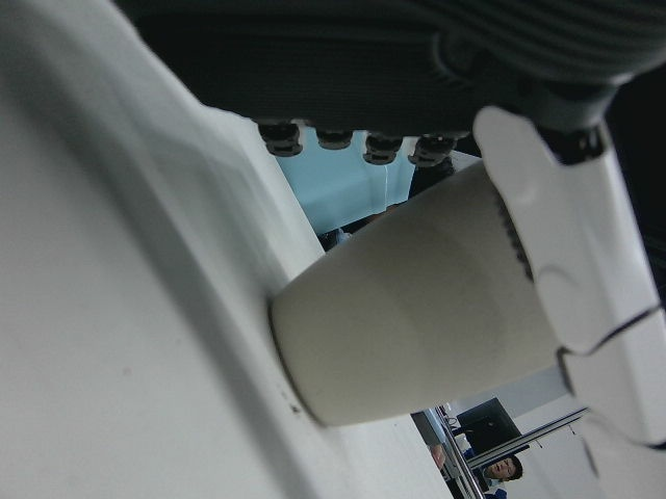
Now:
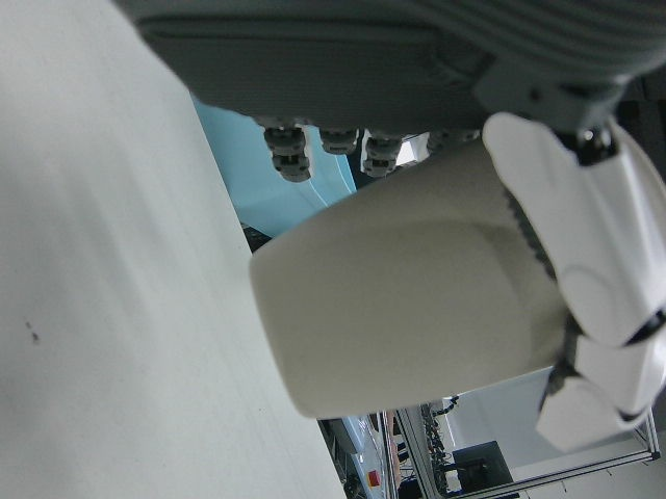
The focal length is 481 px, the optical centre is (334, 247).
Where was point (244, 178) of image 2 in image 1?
[307, 171]
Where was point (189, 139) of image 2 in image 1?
[255, 135]
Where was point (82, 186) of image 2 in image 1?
[235, 201]
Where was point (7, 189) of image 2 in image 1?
[201, 217]
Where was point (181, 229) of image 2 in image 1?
[292, 237]
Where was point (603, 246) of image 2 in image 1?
moved
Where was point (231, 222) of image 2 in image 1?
[306, 223]
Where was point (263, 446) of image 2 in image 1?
[412, 465]
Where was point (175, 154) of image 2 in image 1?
[257, 152]
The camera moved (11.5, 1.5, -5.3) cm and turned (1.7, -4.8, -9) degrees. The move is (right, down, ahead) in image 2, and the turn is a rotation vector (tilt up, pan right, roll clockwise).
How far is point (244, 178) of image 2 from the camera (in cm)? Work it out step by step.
Match in image 1: (307, 171)
Lens distortion: small
Corrected for the turn = (307, 171) rotated by (-1.7, 4.8, 9) degrees = (358, 185)
Disparity in x = 358 − 244 = 114 px
Pixels from centre = 358 − 334 = 24 px
Depth = (focal length × move right − pixels from centre × move ahead) / disparity = (481 × 11.5 − 24 × (-5.3)) / 114 = (5531.5 − (-127.2)) / 114 = 5658.7 / 114 = 49.6 cm
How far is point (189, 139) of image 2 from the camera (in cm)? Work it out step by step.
Match in image 1: (255, 135)
Lens distortion: small
Corrected for the turn = (255, 135) rotated by (-1.7, 4.8, 9) degrees = (313, 143)
Disparity in x = 313 − 189 = 124 px
Pixels from centre = 313 − 334 = -21 px
Depth = (focal length × move right − pixels from centre × move ahead) / disparity = (481 × 11.5 − (-21) × (-5.3)) / 124 = (5531.5 − 111.3) / 124 = 5420.2 / 124 = 43.7 cm
